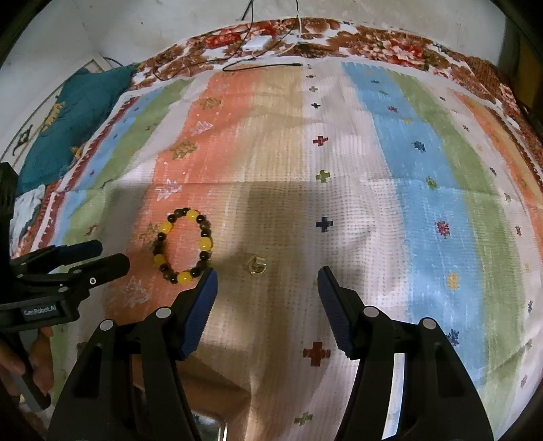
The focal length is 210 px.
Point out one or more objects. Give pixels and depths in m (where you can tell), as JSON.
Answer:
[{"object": "teal cloth", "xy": [71, 112]}, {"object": "small gold ring", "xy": [256, 265]}, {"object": "striped cloth", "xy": [390, 169], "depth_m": 0.209}]

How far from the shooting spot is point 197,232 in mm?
210

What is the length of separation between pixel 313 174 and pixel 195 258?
0.152 metres

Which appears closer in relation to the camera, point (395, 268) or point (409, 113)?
point (395, 268)

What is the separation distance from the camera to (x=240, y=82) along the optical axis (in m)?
0.369

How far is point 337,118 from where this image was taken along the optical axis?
10.50 inches

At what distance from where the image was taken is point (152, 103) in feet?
1.358

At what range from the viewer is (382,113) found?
0.879 ft

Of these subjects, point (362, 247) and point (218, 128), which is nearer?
point (362, 247)

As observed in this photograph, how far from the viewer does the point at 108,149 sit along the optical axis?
35.0 cm

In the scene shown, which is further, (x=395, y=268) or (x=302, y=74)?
(x=302, y=74)

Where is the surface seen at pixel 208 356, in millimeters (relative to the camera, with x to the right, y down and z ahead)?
(-54, 116, 149)

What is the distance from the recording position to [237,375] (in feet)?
0.455

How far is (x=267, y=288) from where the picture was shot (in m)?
0.173

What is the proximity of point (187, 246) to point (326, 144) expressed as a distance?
201 mm

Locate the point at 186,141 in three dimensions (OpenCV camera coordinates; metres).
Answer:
(-0.131, -0.124, 0.286)

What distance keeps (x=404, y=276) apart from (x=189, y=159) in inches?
11.43

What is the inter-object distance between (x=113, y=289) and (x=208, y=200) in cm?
16.1
